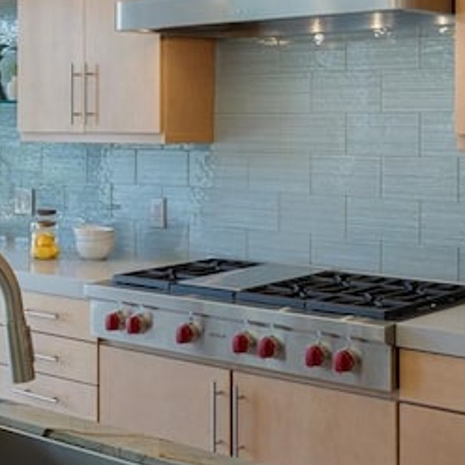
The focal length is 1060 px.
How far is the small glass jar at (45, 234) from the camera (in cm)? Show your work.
Endpoints: (46, 208), (45, 261)
True span: about 20.1 cm
Span in the image = sqrt((46 - 45)^2 + (261 - 208)^2) = 53 px
Distance from the camera = focal length * true span / span in the image = 1060 * 20.1 / 53 = 402.0 cm
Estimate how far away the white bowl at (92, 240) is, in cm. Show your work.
Endpoints: (74, 242), (115, 242)
True span: about 15.4 cm
Span in the image = 115 - 74 = 41 px
Distance from the camera = focal length * true span / span in the image = 1060 * 15.4 / 41 = 398.1 cm
